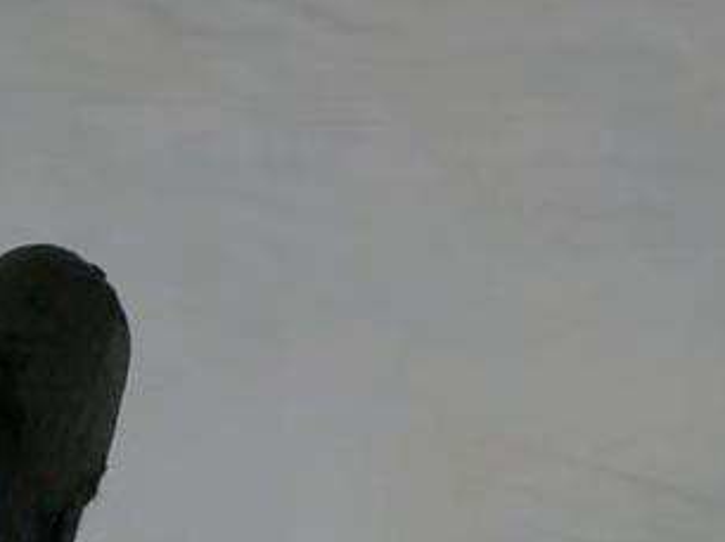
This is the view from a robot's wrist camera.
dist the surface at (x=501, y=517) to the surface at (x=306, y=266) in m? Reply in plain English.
From the surface at (x=501, y=517) to the surface at (x=306, y=266) it is 0.130 meters.
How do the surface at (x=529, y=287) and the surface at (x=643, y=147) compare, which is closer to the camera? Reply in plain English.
Measured from the camera, the closer of the surface at (x=529, y=287) and the surface at (x=643, y=147) is the surface at (x=529, y=287).
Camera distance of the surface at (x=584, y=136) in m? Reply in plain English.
Relative to the camera, the surface at (x=584, y=136) sits at a depth of 0.410 meters.
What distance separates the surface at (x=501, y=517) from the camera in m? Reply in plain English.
From where the picture was taken, the surface at (x=501, y=517) is about 0.269 meters away.
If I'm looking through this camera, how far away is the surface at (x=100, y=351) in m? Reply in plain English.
The depth at the surface at (x=100, y=351) is 0.093 meters.
